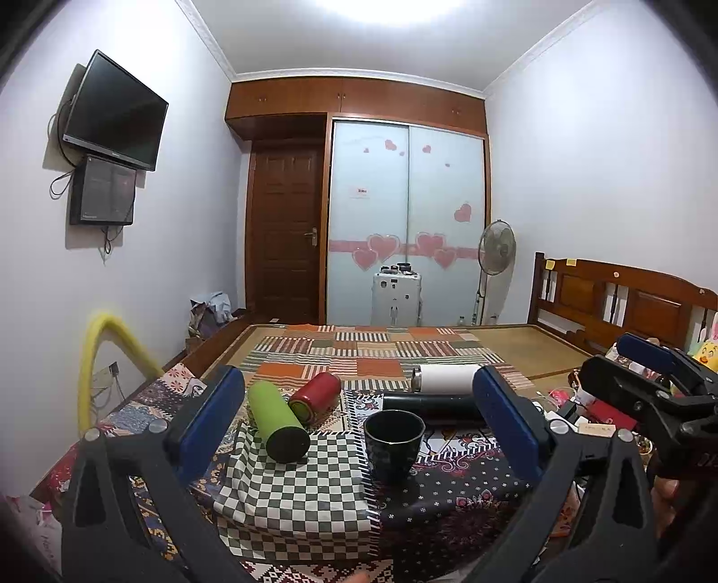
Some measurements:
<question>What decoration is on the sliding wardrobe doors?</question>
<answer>The pale doors are decorated with pink hearts and a pink horizontal band.</answer>
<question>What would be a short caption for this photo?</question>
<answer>Bottles and a cup in a bedroom</answer>
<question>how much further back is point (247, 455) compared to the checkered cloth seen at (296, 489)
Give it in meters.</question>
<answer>Point (247, 455) sits 0.04 m further back.</answer>
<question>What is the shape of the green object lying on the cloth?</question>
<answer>Cylindrical</answer>
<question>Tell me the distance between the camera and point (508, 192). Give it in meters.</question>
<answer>Close to 2.00 m.</answer>
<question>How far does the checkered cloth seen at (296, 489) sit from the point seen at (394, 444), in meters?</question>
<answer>About 0.14 m, straight-line.</answer>
